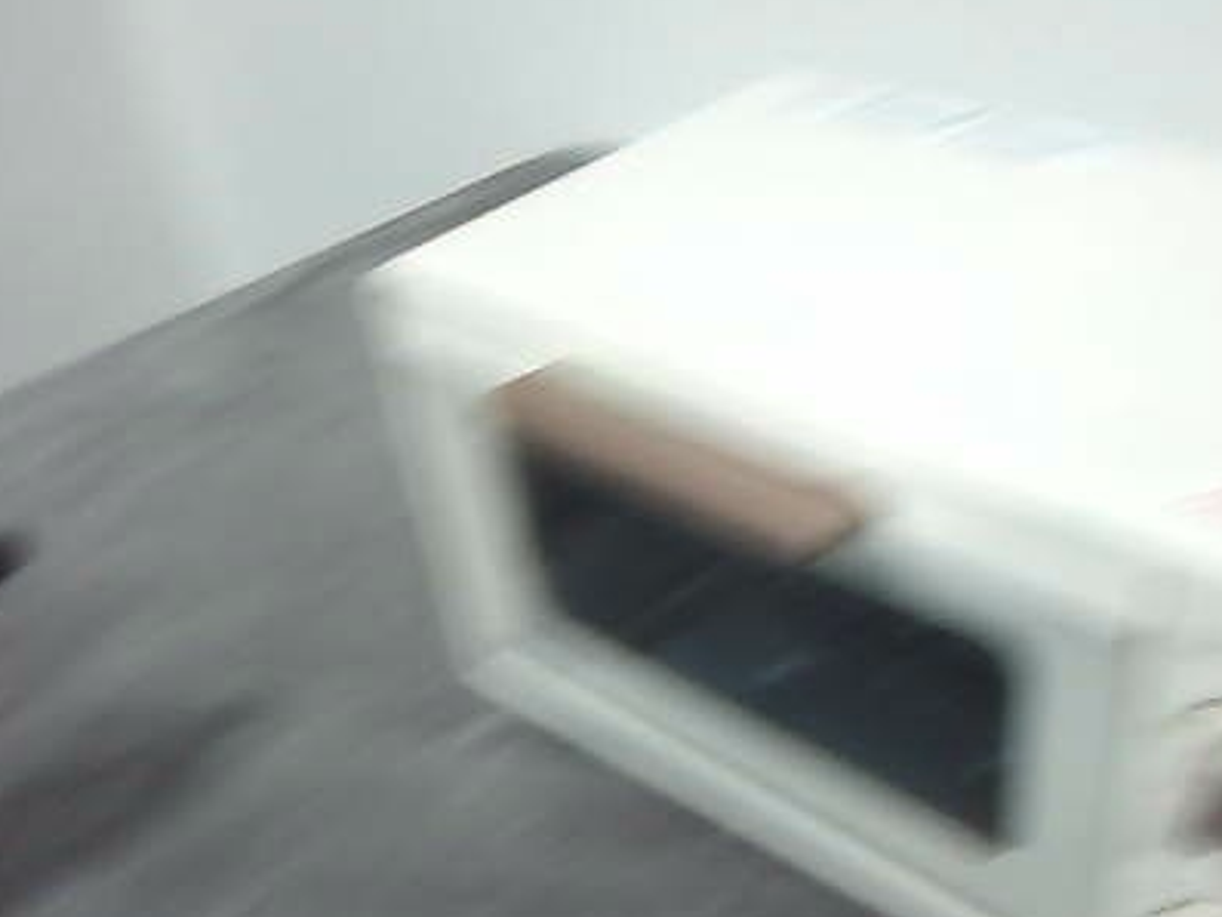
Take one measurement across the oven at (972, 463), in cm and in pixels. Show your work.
Physical span ≈ 28.5 cm
Opposite edges: (772, 849), (1137, 148)
Apparent span = √((1137 - 772)² + (849 - 148)²) = 790 px
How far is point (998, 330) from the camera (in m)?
0.407
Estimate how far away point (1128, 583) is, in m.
0.335
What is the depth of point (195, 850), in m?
0.553
